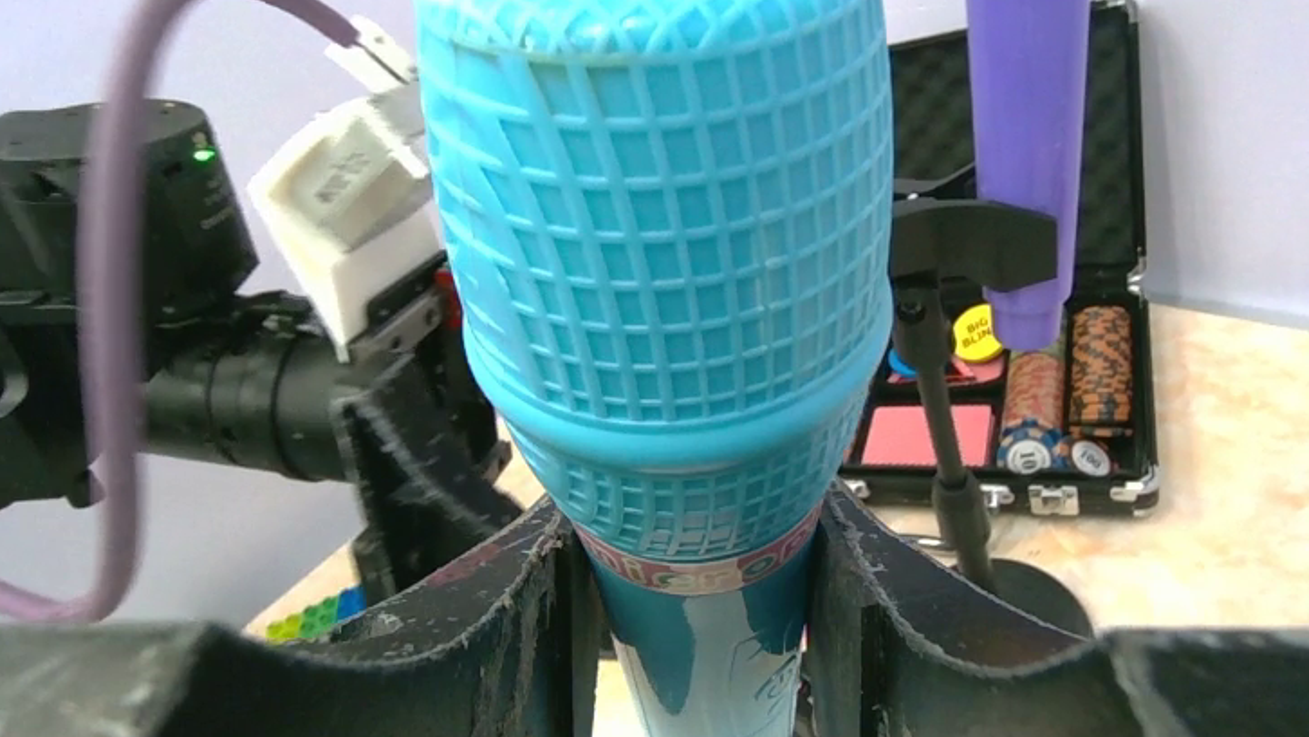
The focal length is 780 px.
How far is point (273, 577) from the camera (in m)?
0.767
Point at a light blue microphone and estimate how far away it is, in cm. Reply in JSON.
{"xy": [658, 237], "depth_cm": 6.2}
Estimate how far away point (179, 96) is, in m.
0.621
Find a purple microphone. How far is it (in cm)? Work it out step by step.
Pixel: (1028, 111)
Edges: (975, 140), (1082, 140)
Size in pixels = 1082 − 975 = 107 px
Actual size ≈ 3.2 cm
Depth = focal length × actual size / size in pixels = 780 × 3.2 / 107 = 23.3 cm
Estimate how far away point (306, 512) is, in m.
0.774
